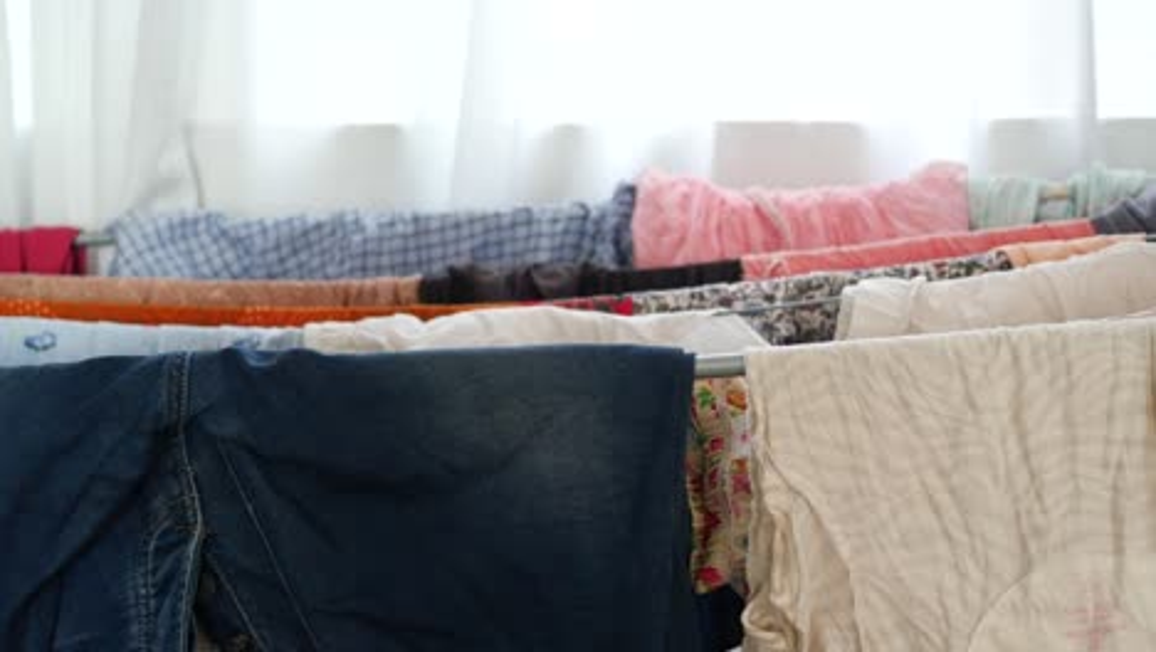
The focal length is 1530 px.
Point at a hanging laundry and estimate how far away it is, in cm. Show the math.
Pixel: (371, 243)
Endpoints: (114, 258), (628, 233)
Apparent size = √((628 - 114)² + (258 - 233)²) = 515 px
Actual size ≈ 46.3 cm
Distance from the camera = focal length × actual size / apparent size = 1530 × 46.3 / 515 = 137.6 cm
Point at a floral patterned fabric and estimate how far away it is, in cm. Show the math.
Pixel: (806, 297)
Endpoints: (638, 312), (1009, 267)
Apparent size = √((1009 - 638)² + (312 - 267)²) = 374 px
Actual size ≈ 30.0 cm
Distance from the camera = focal length × actual size / apparent size = 1530 × 30.0 / 374 = 122.7 cm
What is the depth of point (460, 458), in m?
1.073
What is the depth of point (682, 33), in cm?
141.0
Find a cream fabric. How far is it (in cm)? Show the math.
Pixel: (537, 332)
Endpoints: (305, 332), (754, 332)
Apparent size = 754 - 305 = 449 px
Actual size ≈ 34.4 cm
Distance from the camera = focal length × actual size / apparent size = 1530 × 34.4 / 449 = 117.2 cm
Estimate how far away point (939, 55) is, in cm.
141.9
